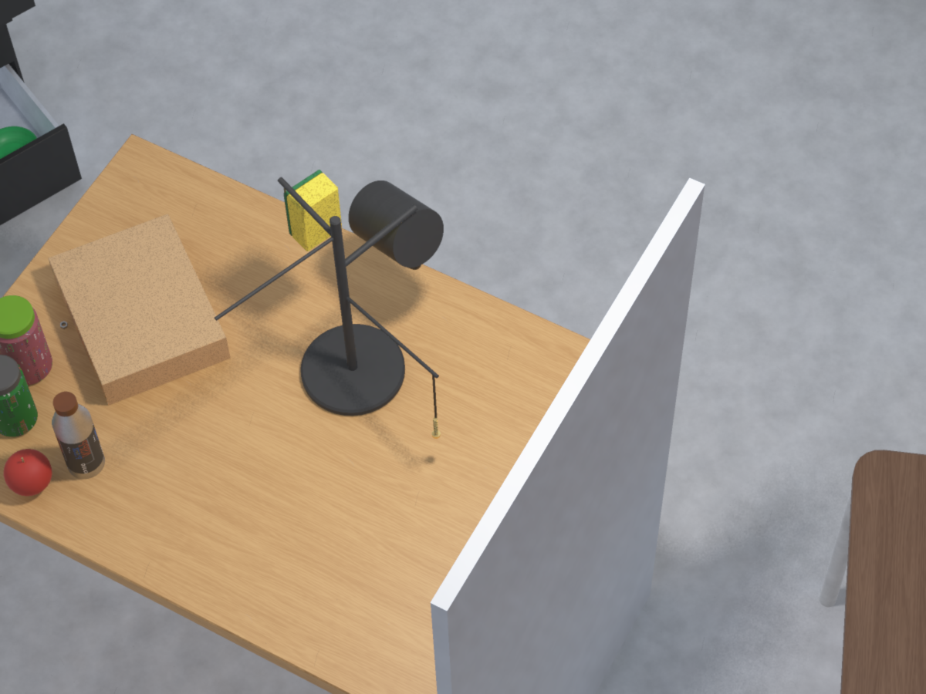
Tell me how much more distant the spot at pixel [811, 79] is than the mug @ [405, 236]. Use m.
1.32 m
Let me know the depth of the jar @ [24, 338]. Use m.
2.76 m
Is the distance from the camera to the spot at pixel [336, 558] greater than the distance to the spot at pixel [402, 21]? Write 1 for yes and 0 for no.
0
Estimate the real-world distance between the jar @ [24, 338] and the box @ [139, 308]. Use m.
0.17 m
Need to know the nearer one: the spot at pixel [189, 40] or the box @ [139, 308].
the box @ [139, 308]
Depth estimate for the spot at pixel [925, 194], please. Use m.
3.86 m
